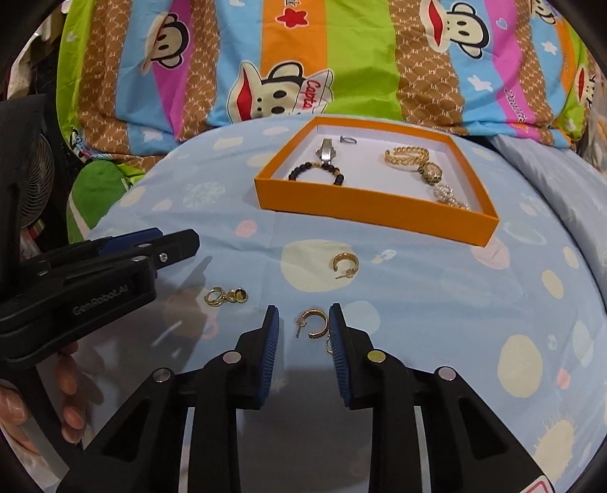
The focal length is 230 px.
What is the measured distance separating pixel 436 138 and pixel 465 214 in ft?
0.660

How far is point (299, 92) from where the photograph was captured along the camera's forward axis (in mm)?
383

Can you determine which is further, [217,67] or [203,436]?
[217,67]

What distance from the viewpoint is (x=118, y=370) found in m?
0.108

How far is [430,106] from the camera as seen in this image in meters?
0.345

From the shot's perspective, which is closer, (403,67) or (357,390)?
(357,390)

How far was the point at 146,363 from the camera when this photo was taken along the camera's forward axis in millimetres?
115

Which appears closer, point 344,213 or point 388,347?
point 388,347

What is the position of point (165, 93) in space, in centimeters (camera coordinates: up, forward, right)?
(40.5, 40.6, -35.0)

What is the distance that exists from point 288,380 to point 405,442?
7.9 centimetres

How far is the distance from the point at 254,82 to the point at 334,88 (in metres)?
0.157

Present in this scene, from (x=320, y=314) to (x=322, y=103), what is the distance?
42.9cm

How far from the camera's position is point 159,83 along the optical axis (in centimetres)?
38.1

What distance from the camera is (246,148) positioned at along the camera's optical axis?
0.308m

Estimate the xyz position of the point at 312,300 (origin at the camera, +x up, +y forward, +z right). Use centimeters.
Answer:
(-2.7, 14.2, 0.5)

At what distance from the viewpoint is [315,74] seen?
357 mm

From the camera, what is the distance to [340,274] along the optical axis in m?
0.153
